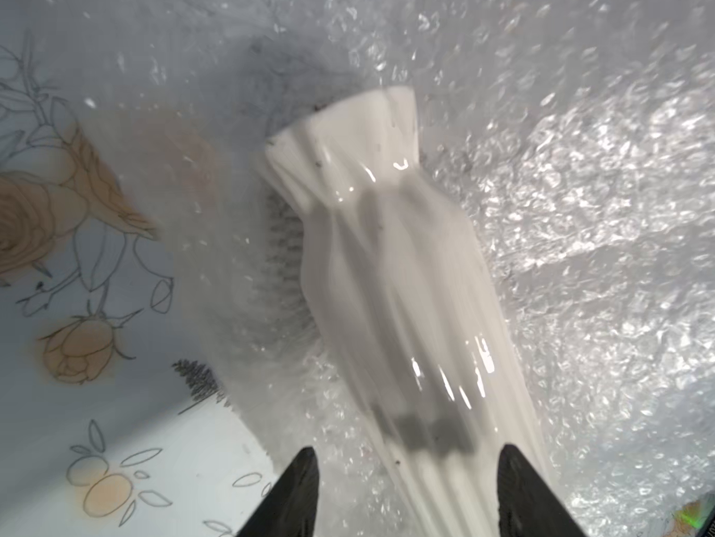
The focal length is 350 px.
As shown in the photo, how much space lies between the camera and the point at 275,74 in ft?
0.437

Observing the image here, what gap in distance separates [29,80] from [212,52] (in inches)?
1.95

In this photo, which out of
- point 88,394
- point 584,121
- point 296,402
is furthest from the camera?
point 296,402

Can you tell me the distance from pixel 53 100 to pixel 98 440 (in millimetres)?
97

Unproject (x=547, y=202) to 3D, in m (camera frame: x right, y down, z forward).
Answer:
(0.063, -0.021, 0.108)

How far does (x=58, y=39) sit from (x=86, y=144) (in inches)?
1.12

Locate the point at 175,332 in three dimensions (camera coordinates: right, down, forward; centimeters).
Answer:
(-6.0, 2.0, 12.8)

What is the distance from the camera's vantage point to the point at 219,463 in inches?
5.27

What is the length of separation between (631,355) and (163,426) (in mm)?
173

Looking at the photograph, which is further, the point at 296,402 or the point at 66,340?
the point at 296,402

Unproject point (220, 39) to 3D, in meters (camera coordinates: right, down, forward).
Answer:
(-0.046, -0.074, 0.127)

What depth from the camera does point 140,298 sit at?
0.124 meters

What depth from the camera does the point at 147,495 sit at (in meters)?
0.127

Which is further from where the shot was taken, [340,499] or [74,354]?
[340,499]

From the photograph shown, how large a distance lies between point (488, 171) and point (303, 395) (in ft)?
0.342

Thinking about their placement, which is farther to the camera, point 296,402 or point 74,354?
point 296,402

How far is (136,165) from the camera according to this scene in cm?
12.2

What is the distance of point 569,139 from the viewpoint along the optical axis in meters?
0.101

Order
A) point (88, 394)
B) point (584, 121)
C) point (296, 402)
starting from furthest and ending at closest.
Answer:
point (296, 402), point (88, 394), point (584, 121)

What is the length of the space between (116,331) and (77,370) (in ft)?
0.046

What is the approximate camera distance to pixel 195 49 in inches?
4.93

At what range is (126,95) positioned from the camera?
0.394 ft

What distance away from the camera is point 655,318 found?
122 millimetres
